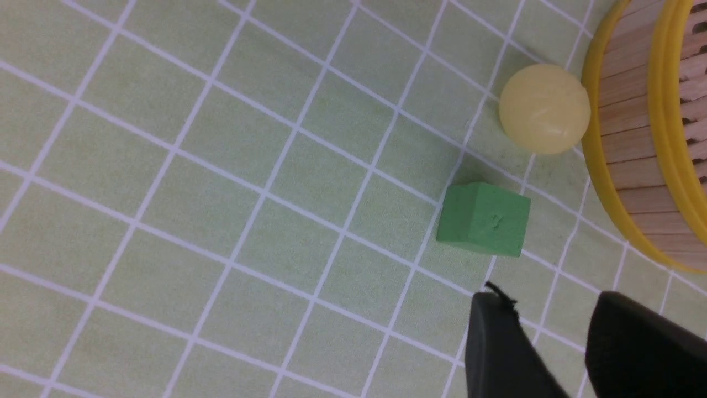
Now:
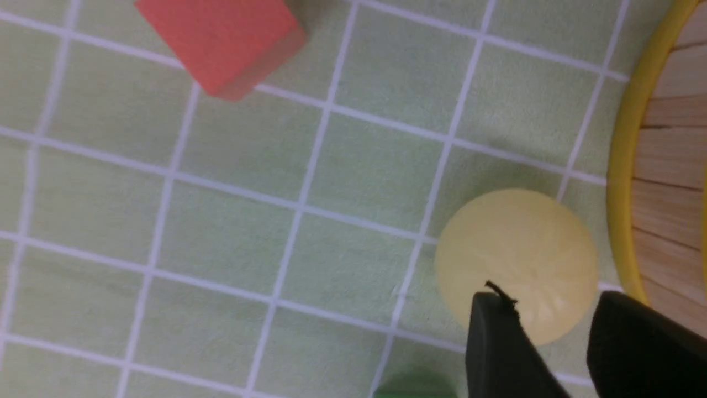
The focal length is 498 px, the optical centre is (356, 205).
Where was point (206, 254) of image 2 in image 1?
[361, 63]
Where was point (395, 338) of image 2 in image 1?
[465, 153]
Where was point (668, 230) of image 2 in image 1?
[627, 96]
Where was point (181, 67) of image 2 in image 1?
out of view
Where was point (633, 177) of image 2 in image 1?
[602, 79]
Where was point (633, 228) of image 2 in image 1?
[601, 107]
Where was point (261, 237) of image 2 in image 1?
[396, 63]
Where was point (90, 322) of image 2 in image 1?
[277, 85]
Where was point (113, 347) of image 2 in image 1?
[288, 108]
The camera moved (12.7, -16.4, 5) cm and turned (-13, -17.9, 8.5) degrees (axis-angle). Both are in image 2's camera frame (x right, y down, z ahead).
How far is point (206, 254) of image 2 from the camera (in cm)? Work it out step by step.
Match in image 1: (361, 63)
Lens distortion: small
With the camera's turn undone = (361, 63) rotated by (13, 17.9, -8.5) degrees = (497, -93)
Shift in y = -93 − 254 = -347 px
Pixels from centre = -93 − 205 = -298 px
Depth = (focal length × move down − pixels from centre × move ahead) / shift = (498 × (-16.4) − (-298) × 5) / (-347) = (-8167.2 − (-1490)) / (-347) = -6677.2 / (-347) = 19.2 cm
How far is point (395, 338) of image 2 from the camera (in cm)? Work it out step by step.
Match in image 1: (465, 153)
Lens distortion: small
With the camera's turn undone = (465, 153) rotated by (13, 17.9, -8.5) degrees = (639, -14)
Shift in y = -14 − 338 = -352 px
Pixels from centre = -14 − 205 = -219 px
Depth = (focal length × move down − pixels from centre × move ahead) / shift = (498 × (-16.4) − (-219) × 5) / (-352) = (-8167.2 − (-1095)) / (-352) = -7072.2 / (-352) = 20.1 cm
